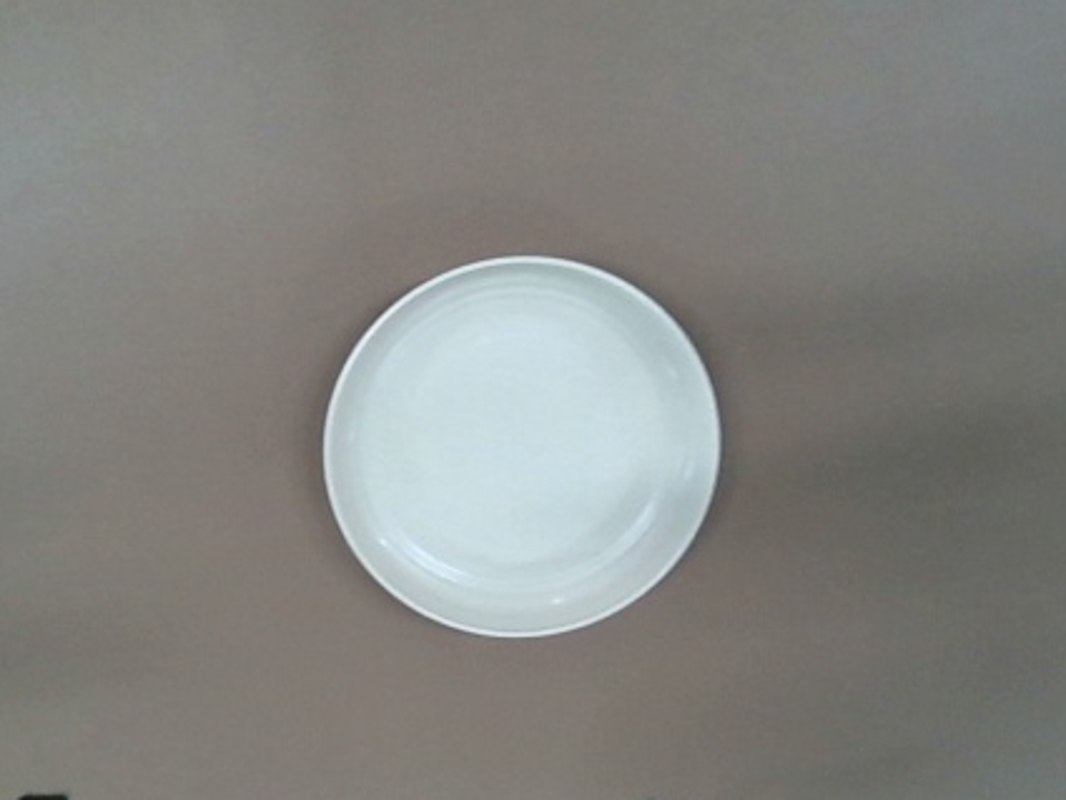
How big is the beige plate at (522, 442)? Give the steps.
True size ~ 20.0 cm
Edges: (322, 447), (721, 447)
Size in pixels = 721 - 322 = 399 px
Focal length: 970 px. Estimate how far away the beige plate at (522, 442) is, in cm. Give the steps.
Distance = focal length * true size / size in pixels = 970 * 20.0 / 399 = 48.6 cm
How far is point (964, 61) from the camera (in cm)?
45.3
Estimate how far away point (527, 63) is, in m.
0.457
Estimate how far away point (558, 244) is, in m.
0.481
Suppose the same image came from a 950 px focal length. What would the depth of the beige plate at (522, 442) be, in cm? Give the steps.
Distance = focal length * true size / size in pixels = 950 * 20.0 / 399 = 47.6 cm
